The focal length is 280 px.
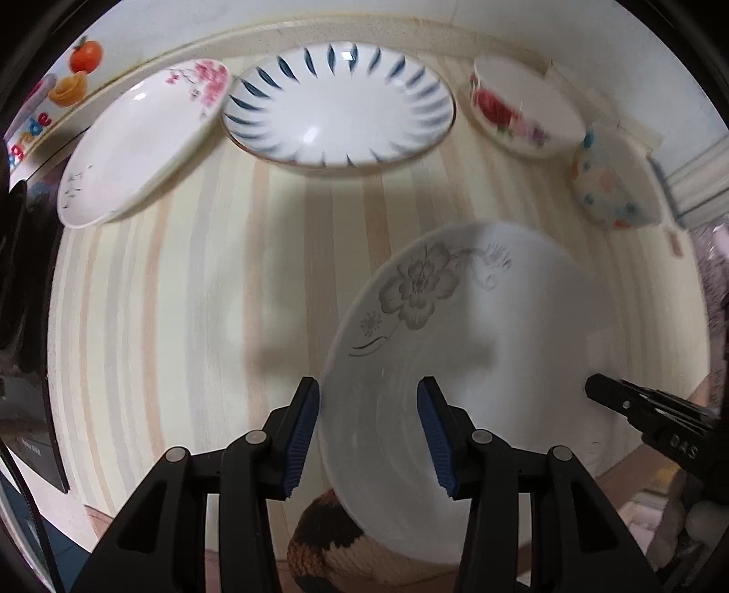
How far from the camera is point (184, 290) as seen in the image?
16.4cm

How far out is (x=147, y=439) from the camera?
14.0 cm

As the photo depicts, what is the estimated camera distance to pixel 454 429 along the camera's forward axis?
0.080 m

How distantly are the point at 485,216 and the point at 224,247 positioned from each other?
7.77 inches

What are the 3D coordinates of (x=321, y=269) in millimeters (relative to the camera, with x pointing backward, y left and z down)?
(-178, 29, -24)

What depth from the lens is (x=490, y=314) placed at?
165 millimetres

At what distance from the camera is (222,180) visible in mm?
184

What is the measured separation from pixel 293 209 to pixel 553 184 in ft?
0.842

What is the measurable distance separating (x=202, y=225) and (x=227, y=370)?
10.7cm

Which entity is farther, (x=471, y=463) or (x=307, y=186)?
(x=307, y=186)

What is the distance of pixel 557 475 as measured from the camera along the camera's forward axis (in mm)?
54

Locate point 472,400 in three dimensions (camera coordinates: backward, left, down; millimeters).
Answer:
(-160, -66, 59)

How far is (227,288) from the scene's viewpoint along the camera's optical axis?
16.8cm

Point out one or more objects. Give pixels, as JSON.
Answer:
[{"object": "rose bowl", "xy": [524, 117]}, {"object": "blue-petal plate", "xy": [340, 121]}, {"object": "pink-blossom plate", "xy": [141, 142]}]

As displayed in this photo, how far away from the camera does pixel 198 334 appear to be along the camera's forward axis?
0.160 metres

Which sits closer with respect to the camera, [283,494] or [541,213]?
[283,494]

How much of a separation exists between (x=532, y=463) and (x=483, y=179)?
0.225 m

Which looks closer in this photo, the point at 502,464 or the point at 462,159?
the point at 502,464
